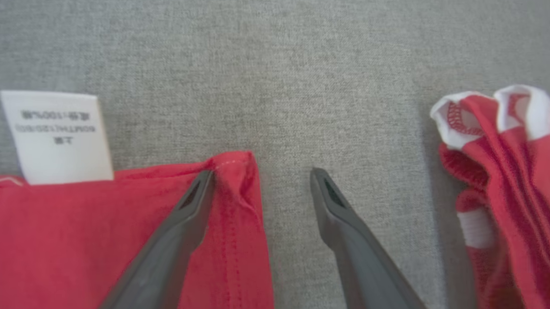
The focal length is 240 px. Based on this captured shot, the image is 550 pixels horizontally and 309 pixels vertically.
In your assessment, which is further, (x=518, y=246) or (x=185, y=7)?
(x=185, y=7)

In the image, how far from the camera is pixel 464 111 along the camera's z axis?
0.099 m

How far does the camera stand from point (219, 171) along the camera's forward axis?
0.099m

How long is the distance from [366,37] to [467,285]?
13.2 centimetres

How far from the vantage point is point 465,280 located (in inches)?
4.26

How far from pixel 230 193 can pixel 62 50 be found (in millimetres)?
94

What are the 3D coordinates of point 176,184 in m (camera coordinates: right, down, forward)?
(-0.040, 0.012, 0.097)

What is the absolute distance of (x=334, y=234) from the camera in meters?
0.078

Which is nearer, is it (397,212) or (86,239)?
(86,239)

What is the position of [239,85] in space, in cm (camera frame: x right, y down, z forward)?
(-1.6, -3.1, 10.8)

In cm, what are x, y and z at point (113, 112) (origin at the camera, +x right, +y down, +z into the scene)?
(-6.6, -1.7, 9.6)

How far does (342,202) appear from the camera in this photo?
8.6 centimetres

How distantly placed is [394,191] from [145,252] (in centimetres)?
10.3

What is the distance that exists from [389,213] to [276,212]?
0.052 meters

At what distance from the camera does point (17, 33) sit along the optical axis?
3.87 inches

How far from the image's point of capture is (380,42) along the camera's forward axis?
127 mm

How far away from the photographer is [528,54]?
0.506 ft

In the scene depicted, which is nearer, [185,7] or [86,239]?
[86,239]

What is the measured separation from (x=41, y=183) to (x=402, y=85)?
0.527 feet

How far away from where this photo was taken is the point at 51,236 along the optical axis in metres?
0.085

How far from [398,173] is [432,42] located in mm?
80
